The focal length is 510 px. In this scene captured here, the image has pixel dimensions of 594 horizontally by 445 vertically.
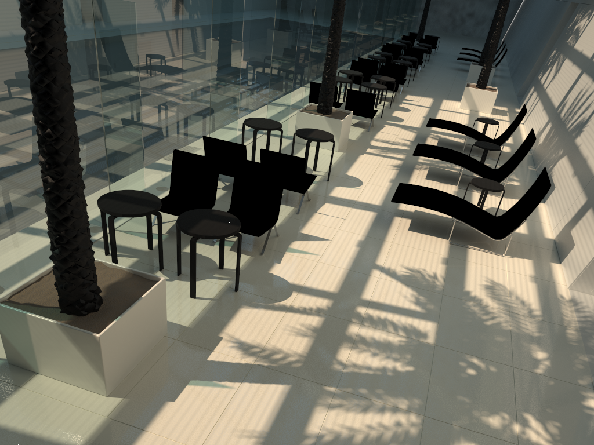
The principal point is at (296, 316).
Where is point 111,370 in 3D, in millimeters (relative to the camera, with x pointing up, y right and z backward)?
(-449, -1539, -4200)

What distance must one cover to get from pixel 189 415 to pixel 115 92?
3.82m

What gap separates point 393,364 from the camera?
5075mm

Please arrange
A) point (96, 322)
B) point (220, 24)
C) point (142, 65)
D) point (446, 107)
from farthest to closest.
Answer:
point (446, 107), point (220, 24), point (142, 65), point (96, 322)

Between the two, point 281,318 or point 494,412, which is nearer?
point 494,412

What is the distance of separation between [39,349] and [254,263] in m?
2.90

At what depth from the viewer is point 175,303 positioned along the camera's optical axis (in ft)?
18.0

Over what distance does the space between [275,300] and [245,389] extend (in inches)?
60.0

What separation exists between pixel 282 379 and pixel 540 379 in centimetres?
267

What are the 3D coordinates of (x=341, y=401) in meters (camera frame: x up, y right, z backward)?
(-0.76, 0.40, -4.56)

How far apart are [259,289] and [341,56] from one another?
1201 centimetres

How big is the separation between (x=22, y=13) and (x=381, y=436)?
12.7ft

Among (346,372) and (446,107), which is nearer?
(346,372)

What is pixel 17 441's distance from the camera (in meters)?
3.78

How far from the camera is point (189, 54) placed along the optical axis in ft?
23.9

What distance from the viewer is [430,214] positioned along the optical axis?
8.48m

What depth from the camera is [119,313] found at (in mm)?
4188

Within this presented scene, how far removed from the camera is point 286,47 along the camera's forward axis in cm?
1017

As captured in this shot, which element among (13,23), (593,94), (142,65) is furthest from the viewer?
(593,94)

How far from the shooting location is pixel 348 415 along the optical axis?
14.5 feet

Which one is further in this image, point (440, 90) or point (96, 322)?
point (440, 90)

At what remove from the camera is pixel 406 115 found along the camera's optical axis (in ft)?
47.3

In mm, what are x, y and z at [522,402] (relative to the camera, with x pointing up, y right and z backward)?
(-823, 2163, -4842)
